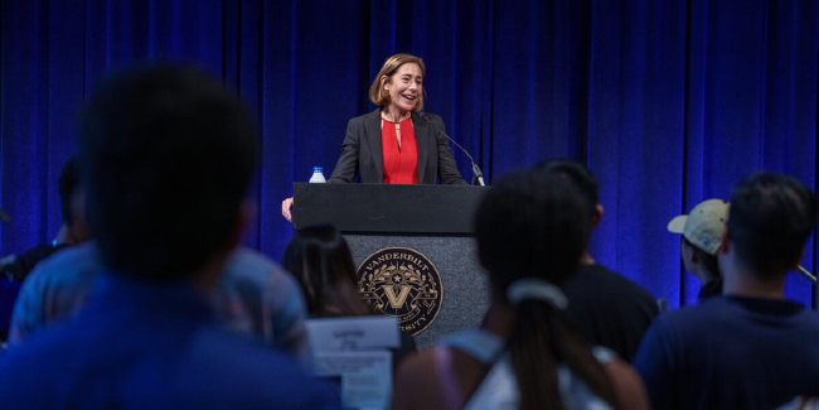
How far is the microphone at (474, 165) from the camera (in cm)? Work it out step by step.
Edges: (424, 112), (480, 186)
Actual size across the line of sight ≈ 32.4 cm
Size in the image = √((480 − 424)² + (186 − 112)²) = 93 px
Focal length ≈ 2820 px
Depth = focal length × actual size / size in the image = 2820 × 32.4 / 93 = 982.5 cm
